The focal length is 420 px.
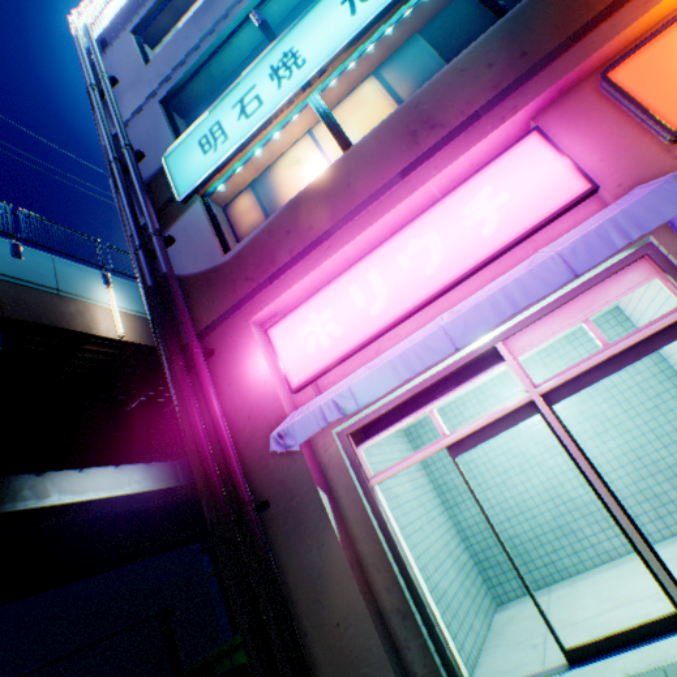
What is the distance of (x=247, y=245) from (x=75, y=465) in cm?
1212

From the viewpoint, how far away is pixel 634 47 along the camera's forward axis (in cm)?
480

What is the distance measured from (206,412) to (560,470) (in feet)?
19.6

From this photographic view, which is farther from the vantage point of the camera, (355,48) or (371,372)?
(355,48)

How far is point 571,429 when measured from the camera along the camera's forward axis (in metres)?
7.27

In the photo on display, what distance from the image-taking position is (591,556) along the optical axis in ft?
22.5

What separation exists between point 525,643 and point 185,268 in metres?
7.51

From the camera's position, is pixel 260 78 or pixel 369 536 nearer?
pixel 369 536

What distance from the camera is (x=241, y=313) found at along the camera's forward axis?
21.9 feet

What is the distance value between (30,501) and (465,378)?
59.3ft

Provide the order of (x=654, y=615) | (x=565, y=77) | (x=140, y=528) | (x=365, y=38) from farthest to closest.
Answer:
(x=140, y=528)
(x=365, y=38)
(x=565, y=77)
(x=654, y=615)

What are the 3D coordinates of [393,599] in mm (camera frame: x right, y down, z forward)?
(649, 3116, 5137)

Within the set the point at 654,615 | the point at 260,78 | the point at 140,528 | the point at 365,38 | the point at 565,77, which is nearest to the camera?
the point at 654,615

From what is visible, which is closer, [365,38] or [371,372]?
[371,372]

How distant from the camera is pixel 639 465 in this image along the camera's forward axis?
678cm

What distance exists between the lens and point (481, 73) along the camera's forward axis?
18.1 feet

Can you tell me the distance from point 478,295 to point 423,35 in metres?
4.86

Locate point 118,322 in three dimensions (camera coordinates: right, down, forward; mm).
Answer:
(-6546, -476, 12209)

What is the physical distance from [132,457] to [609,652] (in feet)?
52.0

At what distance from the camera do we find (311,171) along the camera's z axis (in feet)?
24.2

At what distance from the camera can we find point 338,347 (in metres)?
5.86

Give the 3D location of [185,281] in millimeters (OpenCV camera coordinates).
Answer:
(-2762, -1044, 7436)

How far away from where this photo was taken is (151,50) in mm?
10577
